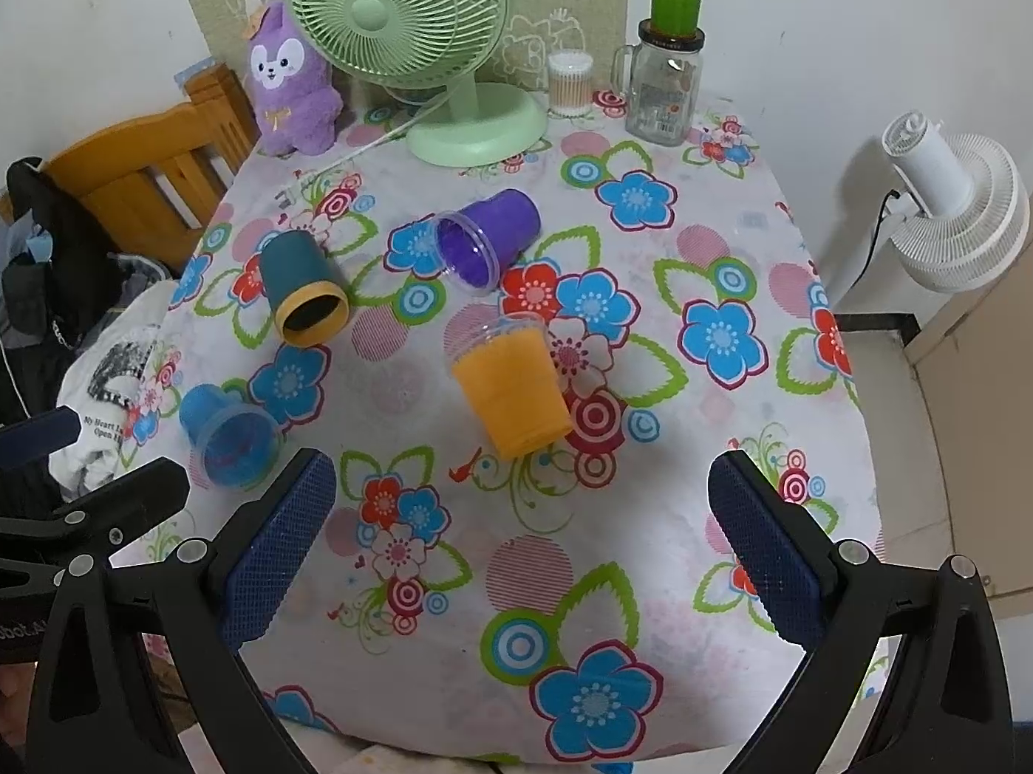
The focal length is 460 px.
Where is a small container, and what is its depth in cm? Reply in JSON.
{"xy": [505, 371], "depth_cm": 28.8}
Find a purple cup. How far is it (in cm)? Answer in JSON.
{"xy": [484, 238], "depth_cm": 34.0}
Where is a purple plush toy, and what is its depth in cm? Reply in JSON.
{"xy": [295, 101], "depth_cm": 47.7}
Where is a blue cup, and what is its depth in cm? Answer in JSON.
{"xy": [233, 438], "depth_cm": 29.6}
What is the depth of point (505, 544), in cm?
28.5
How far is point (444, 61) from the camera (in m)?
0.352
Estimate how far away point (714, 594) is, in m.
0.250
